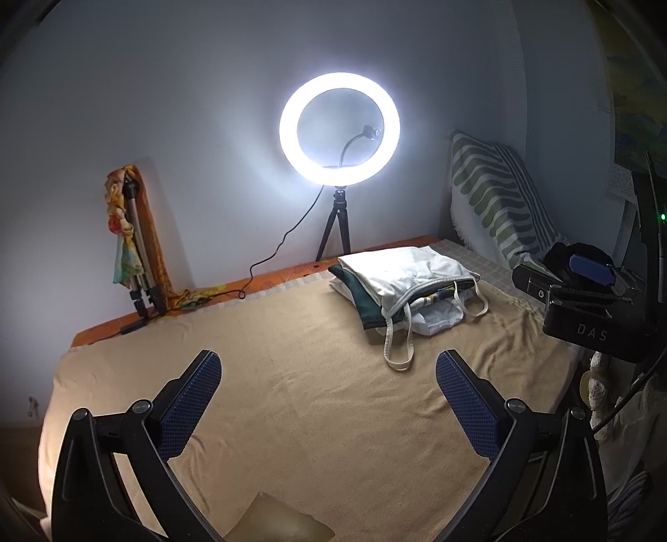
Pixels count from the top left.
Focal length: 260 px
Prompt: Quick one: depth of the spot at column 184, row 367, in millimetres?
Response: 362 millimetres from the camera.

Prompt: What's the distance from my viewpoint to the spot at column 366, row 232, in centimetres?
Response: About 76.1 centimetres.

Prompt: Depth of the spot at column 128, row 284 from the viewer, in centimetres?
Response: 42.2 centimetres or so.

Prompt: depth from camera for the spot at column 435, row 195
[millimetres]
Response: About 836 millimetres.

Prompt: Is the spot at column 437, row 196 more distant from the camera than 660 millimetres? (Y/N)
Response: Y

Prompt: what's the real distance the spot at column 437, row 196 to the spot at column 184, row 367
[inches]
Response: Approximately 36.2 inches.

